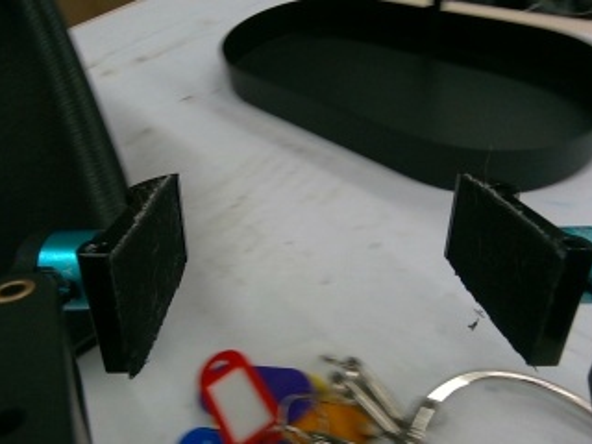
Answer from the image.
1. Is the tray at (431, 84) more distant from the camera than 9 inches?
yes
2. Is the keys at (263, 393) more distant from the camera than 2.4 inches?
yes
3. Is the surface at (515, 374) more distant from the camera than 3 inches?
yes
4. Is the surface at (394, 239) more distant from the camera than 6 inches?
yes
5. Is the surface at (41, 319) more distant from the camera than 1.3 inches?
yes
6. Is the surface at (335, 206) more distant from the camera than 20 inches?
no
